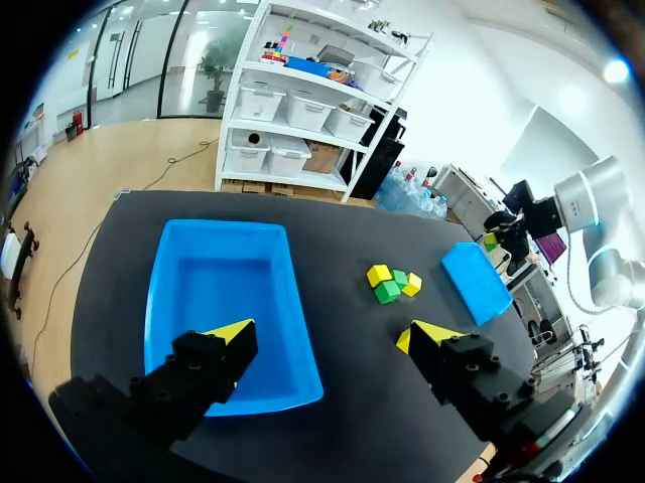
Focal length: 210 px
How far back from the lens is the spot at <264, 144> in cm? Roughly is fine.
Roughly 129 cm.

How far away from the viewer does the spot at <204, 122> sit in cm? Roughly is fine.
Roughly 195 cm.

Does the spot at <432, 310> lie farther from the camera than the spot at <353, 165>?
No.

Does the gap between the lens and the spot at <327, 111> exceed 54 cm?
Yes.

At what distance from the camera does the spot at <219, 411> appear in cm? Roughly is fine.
Roughly 12 cm.

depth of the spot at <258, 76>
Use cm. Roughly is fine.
Roughly 119 cm.

